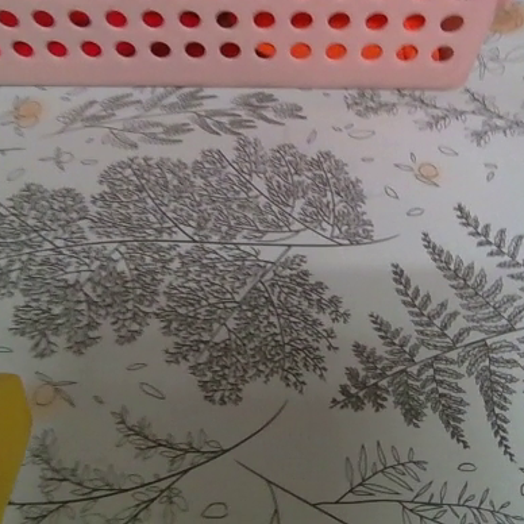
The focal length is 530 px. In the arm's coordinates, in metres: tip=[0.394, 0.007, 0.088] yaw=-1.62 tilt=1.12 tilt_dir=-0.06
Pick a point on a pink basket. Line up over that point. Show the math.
Pink basket: pixel (181, 12)
Spot straight below the gripper: (288, 476)
Gap right in the picture ≈ -0.039 m
Gap up in the picture ≈ 0.156 m
Picture right, in the arm's axes = (cos(yaw), sin(yaw)) = (cos(-1.62), sin(-1.62)) = (-0.049, -0.999)
Picture up, in the arm's axes = (-sin(yaw), cos(yaw)) = (0.999, -0.049)
Move = gap right × picture right + gap up × picture up = -0.039 × (-0.049, -0.999) + 0.156 × (0.999, -0.049) = (0.158, 0.031) m
New position = tip + move = (0.394, 0.007) + (0.158, 0.031) = (0.552, 0.038) m
Distance to move = √(0.158² + 0.031²) = 0.161 m
Lined up already (within 0.02 m)? 0.161 ≥ 0.02, so no
